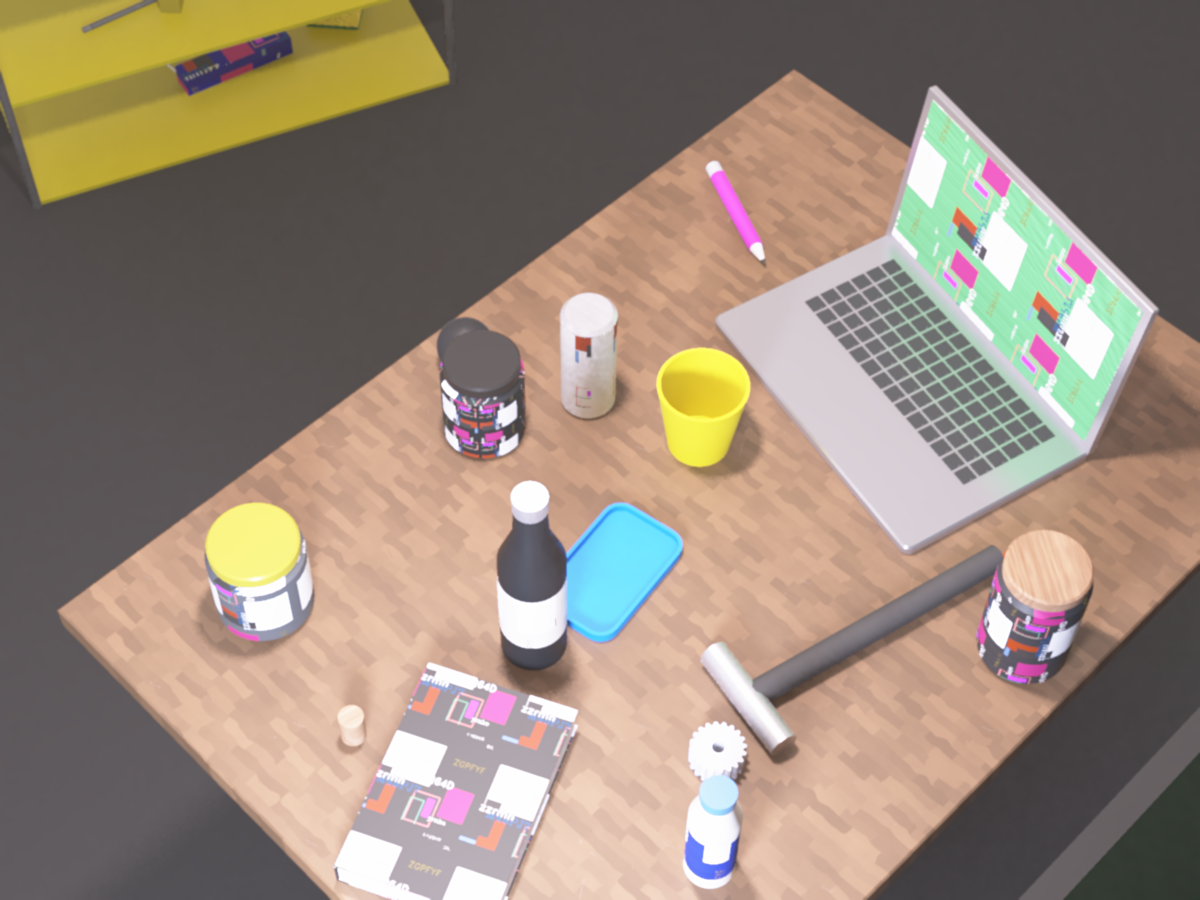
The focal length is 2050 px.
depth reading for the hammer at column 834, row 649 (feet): 6.0
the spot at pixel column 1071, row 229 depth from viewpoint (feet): 6.1
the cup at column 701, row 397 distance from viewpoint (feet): 6.5
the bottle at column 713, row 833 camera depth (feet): 5.4
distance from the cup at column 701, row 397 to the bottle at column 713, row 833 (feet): 1.6
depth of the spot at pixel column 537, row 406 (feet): 6.6
